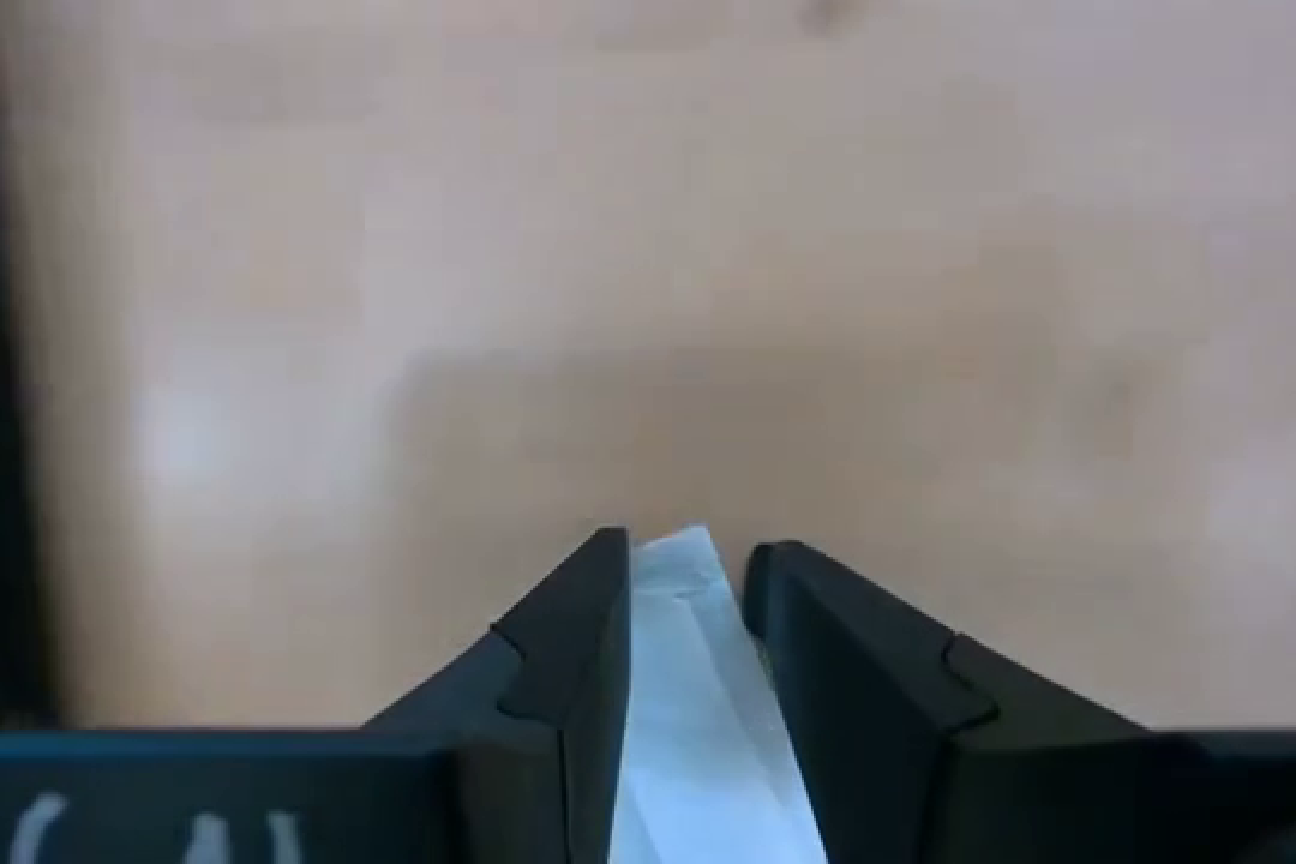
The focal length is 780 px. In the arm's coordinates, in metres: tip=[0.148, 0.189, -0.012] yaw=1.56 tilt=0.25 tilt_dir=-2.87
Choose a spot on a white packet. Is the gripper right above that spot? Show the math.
White packet: at (690, 697)
Where the gripper would land: (711, 574)
Offset right in the image: about -0.003 m
Offset up in the image: about -0.017 m
Image right, in the arm's axes = (cos(yaw), sin(yaw)) = (cos(1.56), sin(1.56)) = (0.011, 1.000)
Image up, in the arm's axes = (-sin(yaw), cos(yaw)) = (-1.000, 0.011)
Move = offset right * image right + offset up * image up = -0.003 * (0.011, 1.000) + (-0.017) * (-1.000, 0.011) = (0.017, -0.003) m
Goal = tip + move = (0.148, 0.189) + (0.017, -0.003) = (0.165, 0.186) m
Distance to move = sqrt(0.017^2 + (-0.003)^2) = 0.017 m
Lined up (within 0.02 m)? 0.017 < 0.02, so yes
